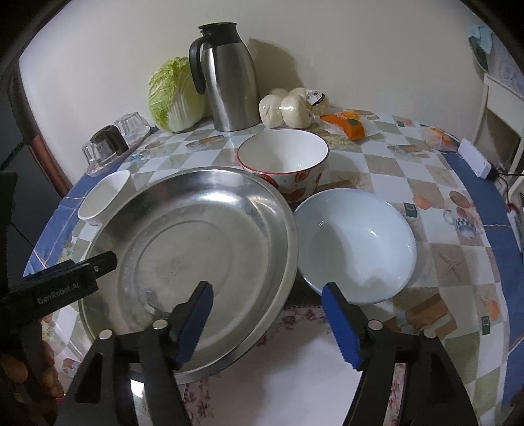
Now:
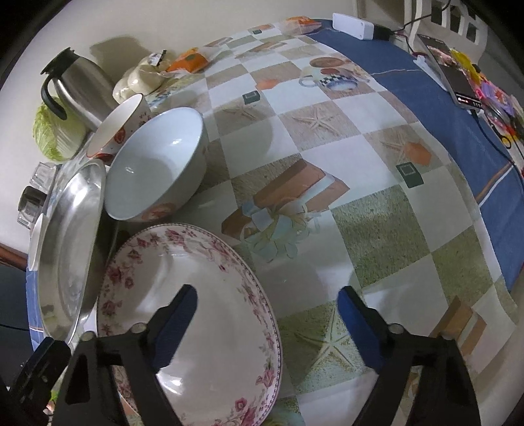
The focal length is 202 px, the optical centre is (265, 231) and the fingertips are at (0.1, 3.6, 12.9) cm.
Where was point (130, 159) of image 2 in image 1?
[314, 213]
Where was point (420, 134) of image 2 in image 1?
[498, 294]
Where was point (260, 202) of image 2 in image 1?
[409, 318]
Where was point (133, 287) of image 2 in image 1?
[262, 346]
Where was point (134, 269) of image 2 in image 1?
[276, 331]
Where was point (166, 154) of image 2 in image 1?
[349, 235]
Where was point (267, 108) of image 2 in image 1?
[422, 231]
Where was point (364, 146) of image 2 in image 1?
[470, 296]
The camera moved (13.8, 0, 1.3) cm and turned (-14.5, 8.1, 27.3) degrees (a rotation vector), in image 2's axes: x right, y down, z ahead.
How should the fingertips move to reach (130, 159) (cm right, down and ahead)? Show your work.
In image 1: (314, 213)
Lens distortion: too large to triangulate
Depth: about 16.7 cm
Right of the camera: about -14.2 cm
Down from the camera: about -7.5 cm
From the fingertips = (right, down, depth) - fingertips = (-14.2, -7.5, 16.7) - (0.1, 3.6, 12.9) = (-14.3, -11.1, 3.8) cm
Would closing now pinch that exact spot? no
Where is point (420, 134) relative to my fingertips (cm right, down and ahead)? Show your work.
In image 1: (498, 294)
Lens distortion: too large to triangulate
Depth: about 14.6 cm
Right of the camera: about 16.2 cm
Down from the camera: about -10.1 cm
From the fingertips = (right, down, depth) - fingertips = (16.2, -10.1, 14.6) - (0.1, 3.6, 12.9) = (16.1, -13.7, 1.7) cm
Would closing now pinch that exact spot? no
